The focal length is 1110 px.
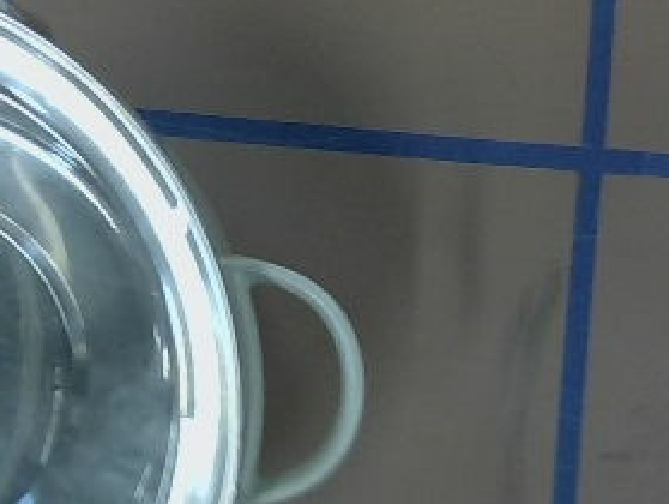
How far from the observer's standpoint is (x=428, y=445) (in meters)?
0.45

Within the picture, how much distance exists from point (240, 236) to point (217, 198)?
18 millimetres

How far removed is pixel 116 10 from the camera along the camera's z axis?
17.26 inches

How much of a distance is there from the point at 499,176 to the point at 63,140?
19.8cm

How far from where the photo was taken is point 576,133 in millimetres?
454

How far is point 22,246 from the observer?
33.5 cm

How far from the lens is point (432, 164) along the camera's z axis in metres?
0.45

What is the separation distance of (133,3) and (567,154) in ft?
0.61

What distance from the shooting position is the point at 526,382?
1.478 feet

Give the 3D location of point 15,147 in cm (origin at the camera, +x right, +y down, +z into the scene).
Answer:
(-9.3, -3.1, 32.1)

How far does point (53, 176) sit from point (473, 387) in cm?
20.2

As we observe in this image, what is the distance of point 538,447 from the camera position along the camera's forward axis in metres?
0.45

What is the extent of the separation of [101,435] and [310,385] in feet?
0.40

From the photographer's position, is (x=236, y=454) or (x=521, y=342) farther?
(x=521, y=342)

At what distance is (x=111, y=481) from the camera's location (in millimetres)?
333

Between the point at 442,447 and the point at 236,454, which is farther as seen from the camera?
the point at 442,447

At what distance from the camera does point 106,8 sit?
1.437 ft

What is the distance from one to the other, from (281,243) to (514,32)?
0.13m

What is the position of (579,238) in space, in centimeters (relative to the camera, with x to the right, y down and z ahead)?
(9.9, -0.5, 45.4)

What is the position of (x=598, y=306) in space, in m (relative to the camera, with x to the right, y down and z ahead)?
(0.106, 0.022, 0.454)
